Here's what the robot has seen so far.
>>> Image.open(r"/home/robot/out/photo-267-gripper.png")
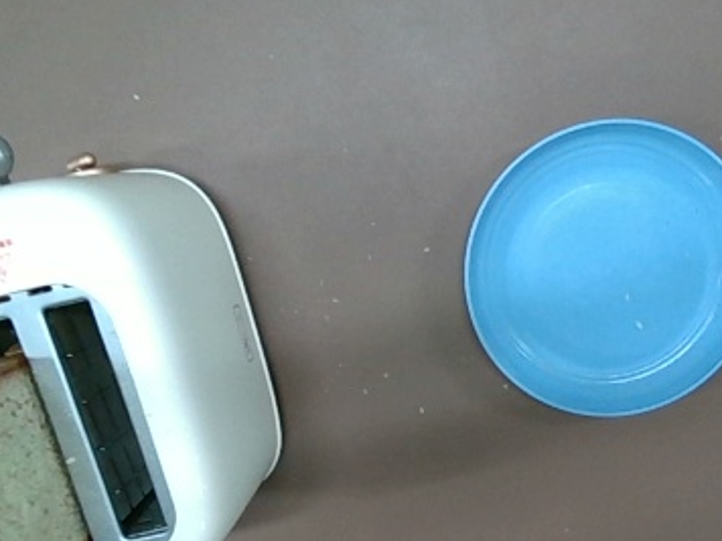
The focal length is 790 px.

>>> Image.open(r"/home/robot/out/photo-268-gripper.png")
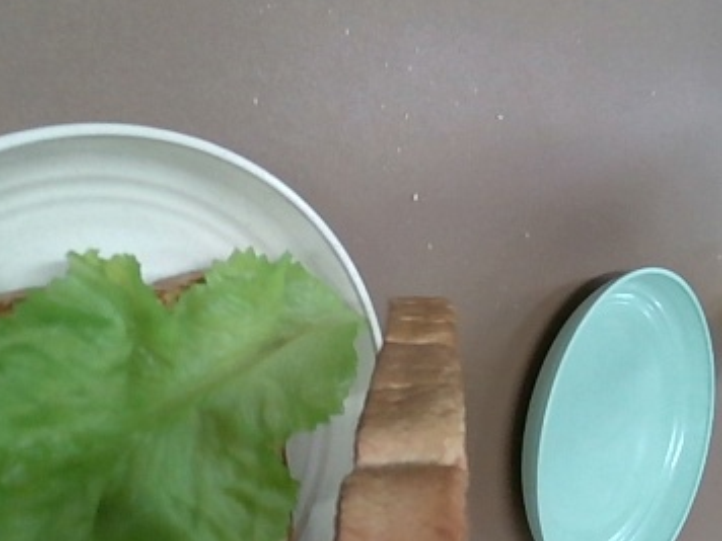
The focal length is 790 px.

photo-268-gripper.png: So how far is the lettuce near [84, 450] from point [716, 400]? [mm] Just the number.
515

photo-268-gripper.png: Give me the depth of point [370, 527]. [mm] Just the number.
112

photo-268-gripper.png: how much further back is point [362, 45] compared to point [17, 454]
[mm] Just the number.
120

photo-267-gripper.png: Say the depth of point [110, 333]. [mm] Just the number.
404

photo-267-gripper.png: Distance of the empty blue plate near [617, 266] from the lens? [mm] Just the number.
525

